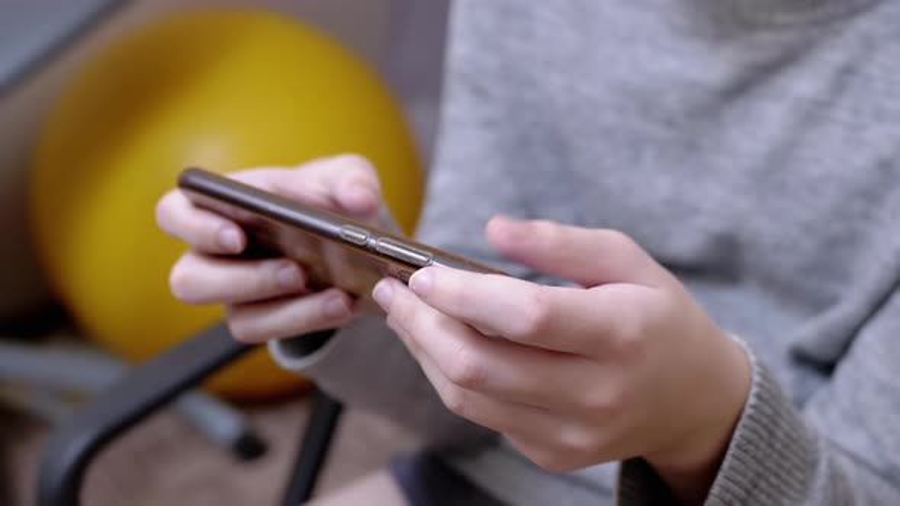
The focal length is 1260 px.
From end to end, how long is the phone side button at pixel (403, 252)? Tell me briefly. The real-world length of the phone side button at pixel (403, 252) comes to approximately 0.019 m.
